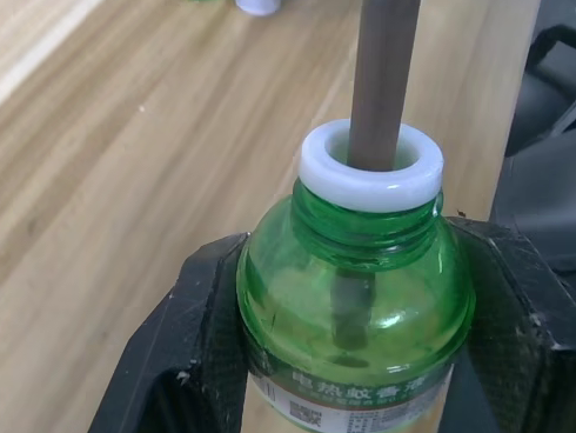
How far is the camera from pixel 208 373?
6.3 cm

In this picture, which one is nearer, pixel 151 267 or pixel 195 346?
pixel 195 346

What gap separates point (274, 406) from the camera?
81 mm

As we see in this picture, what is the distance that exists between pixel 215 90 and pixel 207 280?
0.605 ft

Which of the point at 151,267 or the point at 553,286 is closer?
the point at 553,286

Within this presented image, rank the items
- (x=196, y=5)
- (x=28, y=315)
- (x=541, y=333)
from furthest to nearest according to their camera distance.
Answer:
(x=196, y=5) > (x=28, y=315) > (x=541, y=333)

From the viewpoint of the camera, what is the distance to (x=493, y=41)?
0.290 meters

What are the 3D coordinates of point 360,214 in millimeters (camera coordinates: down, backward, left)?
(0, -66, -10)

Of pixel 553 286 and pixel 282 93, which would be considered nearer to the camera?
pixel 553 286

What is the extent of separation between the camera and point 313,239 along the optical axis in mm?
71

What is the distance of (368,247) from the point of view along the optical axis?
0.223 ft

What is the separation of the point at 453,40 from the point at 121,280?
23.7cm

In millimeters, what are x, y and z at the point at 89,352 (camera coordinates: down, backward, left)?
(52, -181, 76)

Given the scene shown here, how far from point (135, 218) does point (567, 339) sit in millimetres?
181

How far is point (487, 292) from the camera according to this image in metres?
0.074

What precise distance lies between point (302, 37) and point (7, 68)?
0.153 meters

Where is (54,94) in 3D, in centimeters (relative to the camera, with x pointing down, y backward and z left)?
(-5.9, -22.9, 11.3)

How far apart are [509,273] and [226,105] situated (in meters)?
0.193

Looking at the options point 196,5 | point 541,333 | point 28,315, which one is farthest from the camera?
point 196,5

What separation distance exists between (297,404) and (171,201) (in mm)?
151

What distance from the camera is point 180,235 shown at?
20.5cm

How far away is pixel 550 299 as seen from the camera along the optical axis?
0.063 meters

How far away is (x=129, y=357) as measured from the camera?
0.064 m
